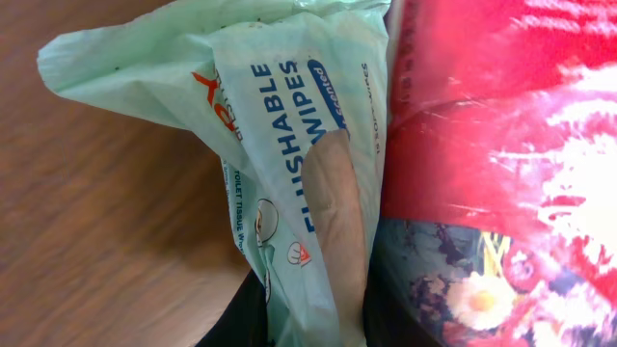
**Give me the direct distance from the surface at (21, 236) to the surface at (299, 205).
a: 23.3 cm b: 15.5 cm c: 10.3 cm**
c

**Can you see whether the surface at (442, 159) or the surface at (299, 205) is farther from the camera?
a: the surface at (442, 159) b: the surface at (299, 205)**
a

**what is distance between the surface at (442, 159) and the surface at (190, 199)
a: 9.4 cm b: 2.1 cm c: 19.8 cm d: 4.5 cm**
a

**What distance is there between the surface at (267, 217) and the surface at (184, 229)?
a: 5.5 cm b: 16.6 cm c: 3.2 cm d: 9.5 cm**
a

